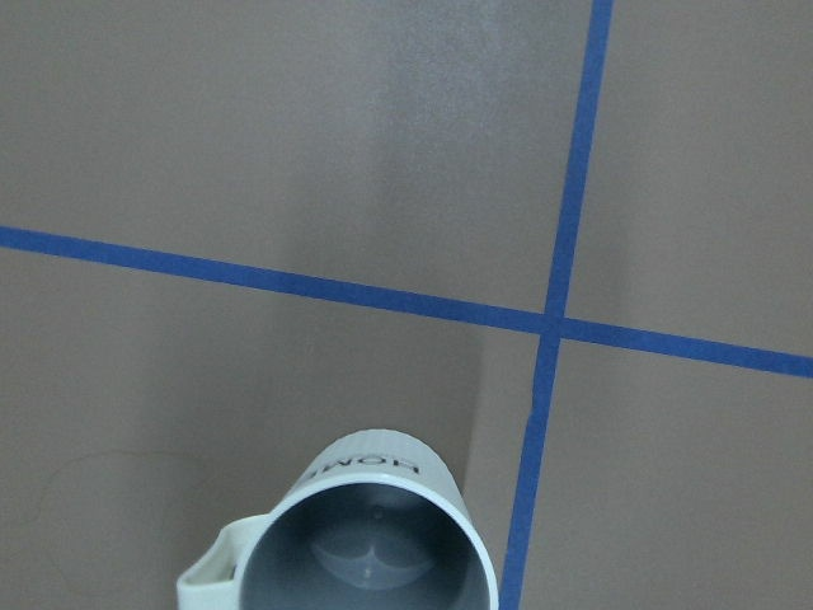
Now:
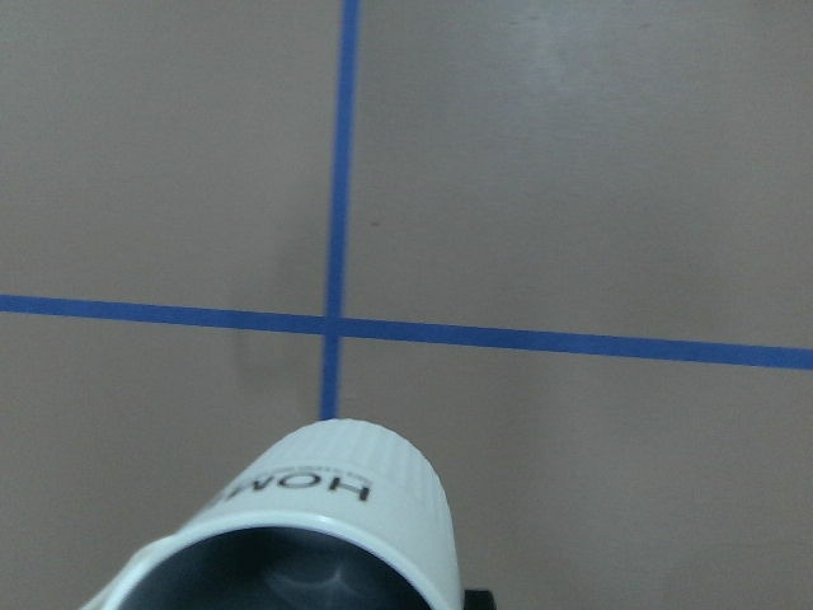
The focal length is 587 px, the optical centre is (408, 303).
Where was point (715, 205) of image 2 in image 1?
[156, 109]
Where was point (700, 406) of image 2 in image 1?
[117, 309]
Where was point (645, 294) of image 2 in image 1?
[78, 192]
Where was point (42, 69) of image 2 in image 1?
out of view
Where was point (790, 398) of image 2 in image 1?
[203, 308]
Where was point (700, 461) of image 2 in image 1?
[111, 365]
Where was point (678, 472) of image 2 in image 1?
[89, 375]
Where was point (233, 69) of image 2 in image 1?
out of view
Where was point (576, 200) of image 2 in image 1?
[22, 89]
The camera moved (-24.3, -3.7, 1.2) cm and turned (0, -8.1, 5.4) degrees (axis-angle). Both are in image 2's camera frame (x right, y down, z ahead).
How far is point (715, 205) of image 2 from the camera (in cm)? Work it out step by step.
In image 1: (156, 109)
Lens distortion: small
With the camera's turn undone = (156, 109) rotated by (0, 8.1, -5.4) degrees = (233, 138)
Disparity in x = 233 - 715 = -482 px
Pixels from centre = 233 - 408 = -175 px
Depth = (focal length * move right - pixels from centre * move ahead) / disparity = (587 * (-24.3) - (-175) * 1.2) / (-482) = (-14264.1 - (-210)) / (-482) = -14054.1 / (-482) = 29.2 cm
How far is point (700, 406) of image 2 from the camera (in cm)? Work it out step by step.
In image 1: (117, 309)
Lens distortion: small
With the camera's turn undone = (117, 309) rotated by (0, 8.1, -5.4) degrees = (216, 331)
Disparity in x = 216 - 700 = -484 px
Pixels from centre = 216 - 408 = -192 px
Depth = (focal length * move right - pixels from centre * move ahead) / disparity = (587 * (-24.3) - (-192) * 1.2) / (-484) = (-14264.1 - (-230.4)) / (-484) = -14033.7 / (-484) = 29.0 cm
